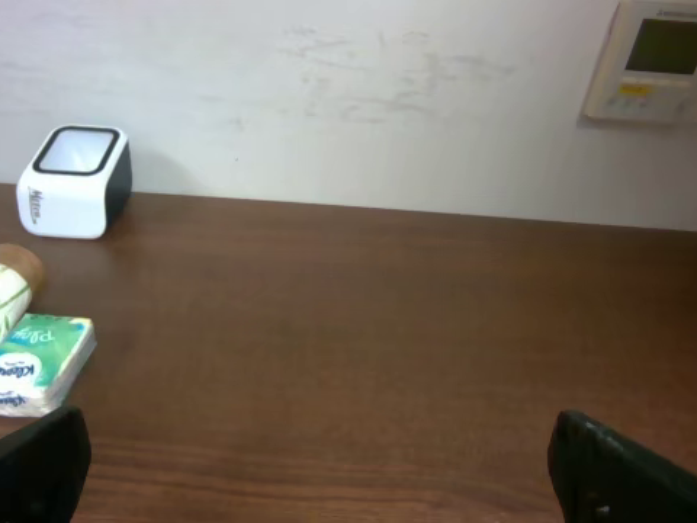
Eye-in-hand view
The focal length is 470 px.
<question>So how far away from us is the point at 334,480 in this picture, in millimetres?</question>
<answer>273 millimetres</answer>
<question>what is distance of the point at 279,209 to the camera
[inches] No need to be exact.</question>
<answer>24 inches</answer>
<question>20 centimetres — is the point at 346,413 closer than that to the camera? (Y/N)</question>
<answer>N</answer>
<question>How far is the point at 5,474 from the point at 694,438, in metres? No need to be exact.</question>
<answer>0.41 metres</answer>
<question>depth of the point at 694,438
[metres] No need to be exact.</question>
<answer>0.34 metres</answer>
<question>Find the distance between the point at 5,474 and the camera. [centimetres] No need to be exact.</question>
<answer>7 centimetres</answer>
